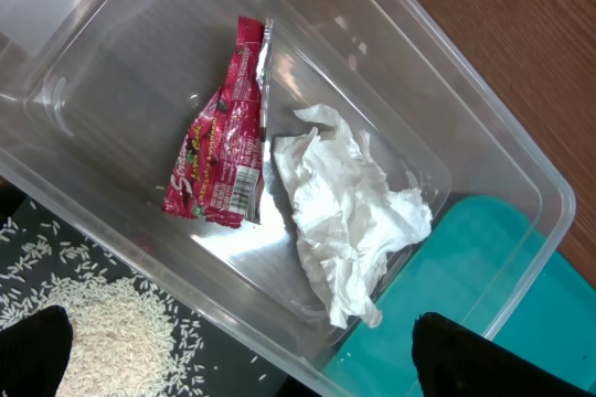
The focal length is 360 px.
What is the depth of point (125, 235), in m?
0.258
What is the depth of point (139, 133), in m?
0.255
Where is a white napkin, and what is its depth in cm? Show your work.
Position in the image: (361, 221)
Edges: (298, 228), (421, 196)
Size in the image = √((421 − 298)² + (228 − 196)²) = 127 px
True size ≈ 9.2 cm
Distance from the camera = focal length × true size / size in the image = 360 × 9.2 / 127 = 26.1 cm
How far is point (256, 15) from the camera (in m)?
0.262
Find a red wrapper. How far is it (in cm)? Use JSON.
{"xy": [214, 189], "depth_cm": 25.2}
